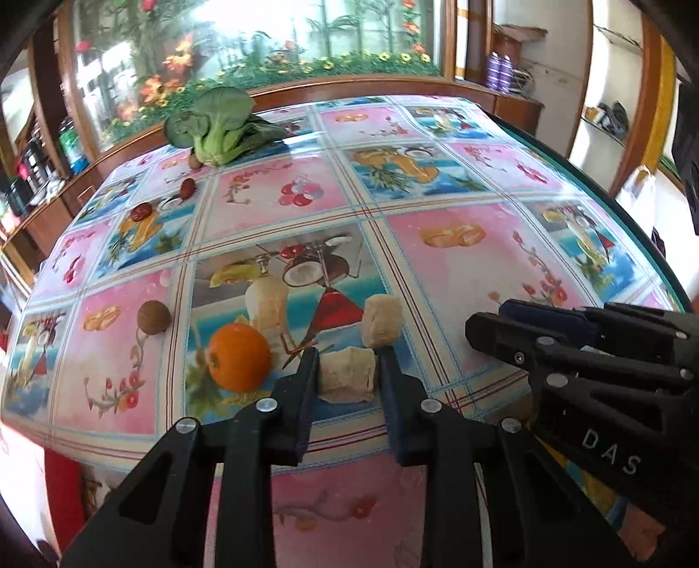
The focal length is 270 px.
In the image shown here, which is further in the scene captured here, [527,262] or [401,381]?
[527,262]

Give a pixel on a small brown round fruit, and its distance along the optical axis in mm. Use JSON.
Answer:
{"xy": [153, 318], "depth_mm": 133}

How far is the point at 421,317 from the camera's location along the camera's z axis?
14.3 cm

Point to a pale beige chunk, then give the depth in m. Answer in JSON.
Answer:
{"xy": [347, 377], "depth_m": 0.102}

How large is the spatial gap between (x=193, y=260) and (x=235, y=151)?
0.185 meters

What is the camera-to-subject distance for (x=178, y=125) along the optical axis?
0.244 m

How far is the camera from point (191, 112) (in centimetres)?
23.8

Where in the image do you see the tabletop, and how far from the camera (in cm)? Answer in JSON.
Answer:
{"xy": [458, 271], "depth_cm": 16.2}

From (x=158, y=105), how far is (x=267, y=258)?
1233 mm

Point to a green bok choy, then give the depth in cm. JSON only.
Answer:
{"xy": [221, 127], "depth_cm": 25.7}

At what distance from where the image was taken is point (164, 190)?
0.273 meters

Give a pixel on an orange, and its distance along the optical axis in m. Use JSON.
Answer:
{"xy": [238, 357], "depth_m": 0.113}

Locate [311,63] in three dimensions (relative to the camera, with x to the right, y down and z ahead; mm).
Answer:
(-153, -973, 854)

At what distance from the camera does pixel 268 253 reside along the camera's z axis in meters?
0.179

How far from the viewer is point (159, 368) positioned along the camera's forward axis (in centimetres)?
12.7

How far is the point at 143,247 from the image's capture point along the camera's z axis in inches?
7.83

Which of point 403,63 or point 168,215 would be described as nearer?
point 168,215

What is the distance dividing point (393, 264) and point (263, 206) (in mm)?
127

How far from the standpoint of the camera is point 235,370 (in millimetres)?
112

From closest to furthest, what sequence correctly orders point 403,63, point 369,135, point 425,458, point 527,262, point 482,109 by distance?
point 425,458 < point 527,262 < point 369,135 < point 482,109 < point 403,63

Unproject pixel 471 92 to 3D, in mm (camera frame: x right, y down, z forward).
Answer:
(619, -969, 962)

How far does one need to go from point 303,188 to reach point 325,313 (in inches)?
5.39
